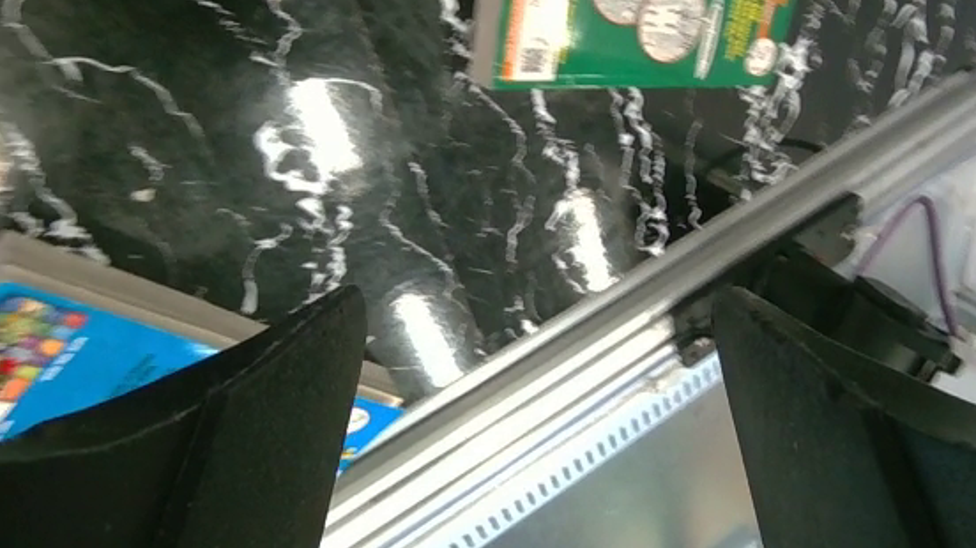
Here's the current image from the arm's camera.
Question: Give the pixel coordinates of the smaller blue book. Don't guess: give None if it isn't shown.
Answer: (57,347)

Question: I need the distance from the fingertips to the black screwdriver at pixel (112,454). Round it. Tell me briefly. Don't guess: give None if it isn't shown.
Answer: None

Question: Find the metal rail. Give the pixel, then the depth in centimetres. Don't guess: give None if it isn't shown.
Answer: (697,262), 51 centimetres

